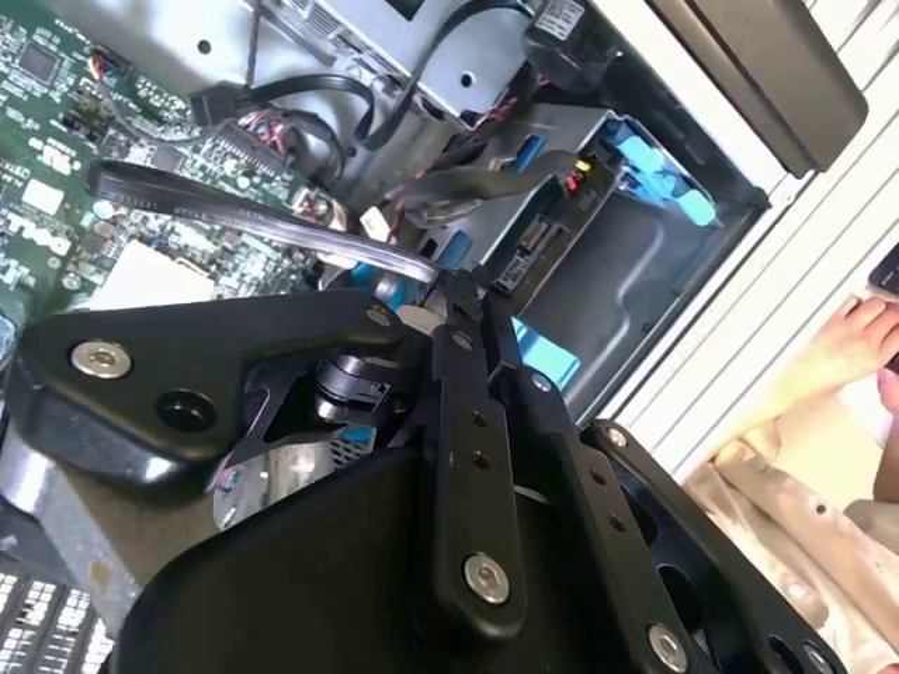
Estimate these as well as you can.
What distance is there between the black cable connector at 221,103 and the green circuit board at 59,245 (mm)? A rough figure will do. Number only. 108
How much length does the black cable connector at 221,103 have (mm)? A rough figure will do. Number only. 22
